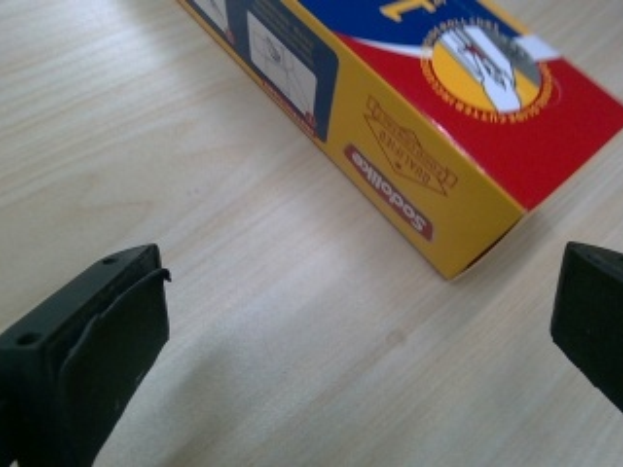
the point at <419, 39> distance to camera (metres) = 0.117
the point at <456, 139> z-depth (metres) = 0.104
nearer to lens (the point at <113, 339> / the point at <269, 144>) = point at <113, 339>
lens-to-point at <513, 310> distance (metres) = 0.142
